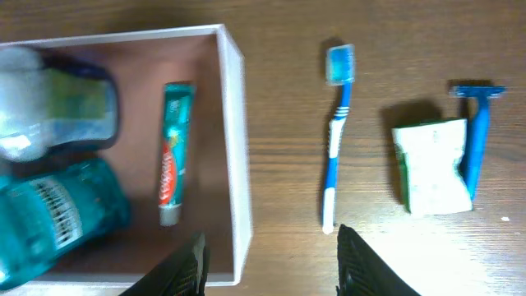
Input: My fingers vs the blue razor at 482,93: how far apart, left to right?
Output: right 0.207 meters
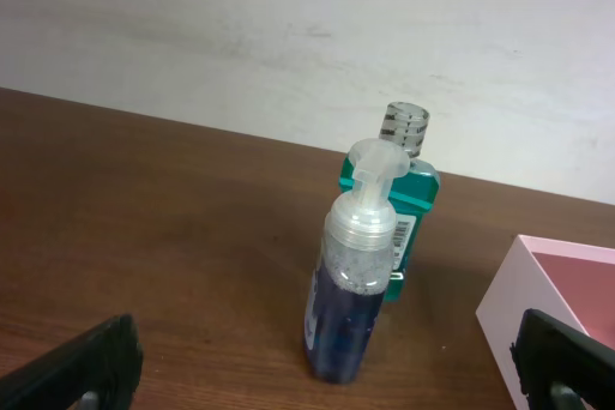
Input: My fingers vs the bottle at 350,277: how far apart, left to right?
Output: right 0.012 meters
